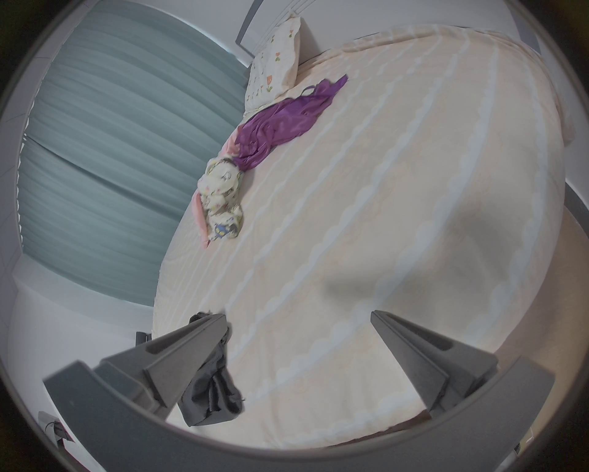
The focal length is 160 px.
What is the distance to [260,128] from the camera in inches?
12.48

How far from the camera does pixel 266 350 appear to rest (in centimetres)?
16.9

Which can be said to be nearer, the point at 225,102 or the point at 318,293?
the point at 318,293

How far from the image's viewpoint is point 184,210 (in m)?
1.470

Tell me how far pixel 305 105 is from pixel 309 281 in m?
0.341

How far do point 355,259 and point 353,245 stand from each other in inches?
0.54

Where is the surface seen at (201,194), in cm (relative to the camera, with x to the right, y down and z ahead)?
(-23.3, -10.4, 35.8)

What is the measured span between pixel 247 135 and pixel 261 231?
264mm

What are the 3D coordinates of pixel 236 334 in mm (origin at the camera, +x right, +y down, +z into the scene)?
(-91, 154, 219)

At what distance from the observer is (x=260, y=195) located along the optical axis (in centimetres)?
31.7

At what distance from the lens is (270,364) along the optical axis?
0.158 metres

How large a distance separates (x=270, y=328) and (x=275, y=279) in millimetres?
62

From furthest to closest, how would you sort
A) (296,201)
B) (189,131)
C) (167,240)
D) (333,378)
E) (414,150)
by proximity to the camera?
1. (167,240)
2. (189,131)
3. (296,201)
4. (414,150)
5. (333,378)

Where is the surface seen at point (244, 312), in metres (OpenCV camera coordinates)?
(-0.077, 0.117, 0.224)

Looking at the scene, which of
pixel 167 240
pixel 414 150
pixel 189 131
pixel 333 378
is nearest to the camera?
pixel 333 378

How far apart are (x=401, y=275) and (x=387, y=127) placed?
185 millimetres

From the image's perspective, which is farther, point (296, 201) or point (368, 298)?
point (296, 201)

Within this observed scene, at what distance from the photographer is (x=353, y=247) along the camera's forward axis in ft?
0.489

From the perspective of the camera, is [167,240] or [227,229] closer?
[227,229]

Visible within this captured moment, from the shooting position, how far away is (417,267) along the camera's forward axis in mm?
105

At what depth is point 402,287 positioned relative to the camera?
10.7 centimetres

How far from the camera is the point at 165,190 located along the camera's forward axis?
1267mm

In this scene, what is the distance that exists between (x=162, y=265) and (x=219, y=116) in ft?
4.828
